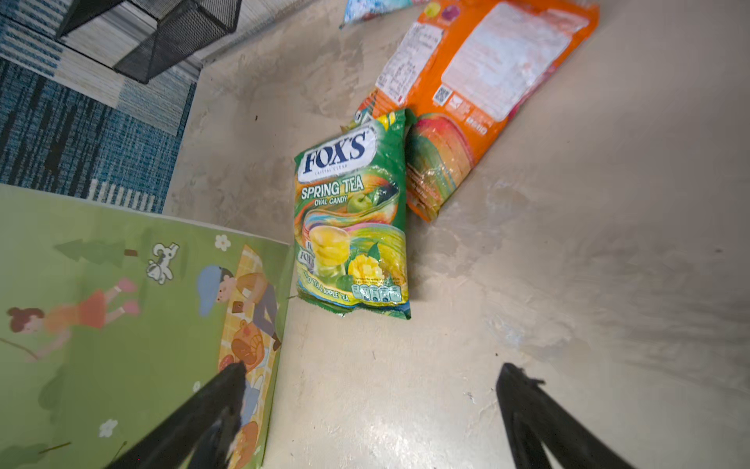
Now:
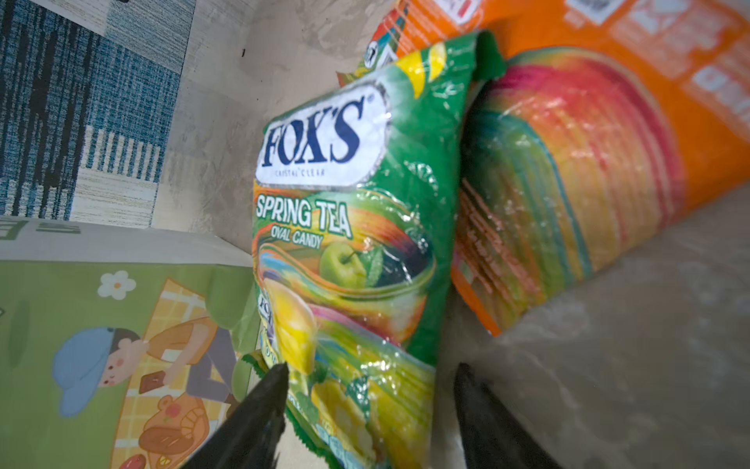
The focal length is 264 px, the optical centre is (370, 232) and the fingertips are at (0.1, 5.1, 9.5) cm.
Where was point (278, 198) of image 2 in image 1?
[317, 186]
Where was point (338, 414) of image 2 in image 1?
[364, 269]
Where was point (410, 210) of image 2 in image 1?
[388, 171]
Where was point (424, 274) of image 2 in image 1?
[396, 195]
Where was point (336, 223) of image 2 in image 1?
[354, 186]
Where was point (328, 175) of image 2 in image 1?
[349, 166]
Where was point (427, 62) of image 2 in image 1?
[389, 118]
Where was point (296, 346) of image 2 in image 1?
[338, 250]
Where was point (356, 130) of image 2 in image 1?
[363, 145]
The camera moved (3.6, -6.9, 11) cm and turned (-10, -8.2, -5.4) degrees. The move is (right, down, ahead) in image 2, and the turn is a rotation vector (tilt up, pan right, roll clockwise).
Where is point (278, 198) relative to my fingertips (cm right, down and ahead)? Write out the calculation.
In image 1: (317, 186)
Lens distortion: small
Corrected for the turn = (317, 186) rotated by (10, 8.2, 5.4) degrees = (361, 135)
Parallax in x = 361 - 278 = 83 px
Pixels from centre = 361 - 370 = -9 px
Depth = (focal length * move right - pixels from centre * move ahead) / parallax = (264 * 3.6 - (-9) * 11) / 83 = (950.4 - (-99)) / 83 = 1049.4 / 83 = 12.6 cm
Right of the camera = (x - centre x) * depth / focal length = (278 - 370) * 12.6 / 264 = -4.4 cm
Down from the camera = (y - centre y) * depth / focal length = (198 - 232) * 12.6 / 264 = -1.6 cm
From the fingertips = (right, down, depth) - fingertips = (-4.4, -1.6, 12.6) - (0.1, 5.1, 9.5) = (-4.5, -6.7, 3.1) cm
If I closed now, would that point be between the fingertips? no
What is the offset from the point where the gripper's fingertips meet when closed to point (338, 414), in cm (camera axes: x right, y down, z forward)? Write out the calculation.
In image 1: (364, 269)
Lens distortion: small
Corrected for the turn = (364, 269) rotated by (10, 8.2, 5.4) degrees = (401, 224)
Parallax in y = 224 - 414 = -190 px
Pixels from centre = 224 - 232 = -8 px
Depth = (focal length * move down - pixels from centre * move ahead) / parallax = (264 * (-6.9) - (-8) * 11) / (-190) = (-1821.6 - (-88)) / (-190) = -1733.6 / (-190) = 9.1 cm
Right of the camera: about -1.1 cm
Down from the camera: about 5.9 cm
From the fingertips = (right, down, depth) - fingertips = (-1.1, 5.9, 9.1) - (0.1, 5.1, 9.5) = (-1.2, 0.8, -0.4) cm
If I closed now, would that point be between the fingertips? yes
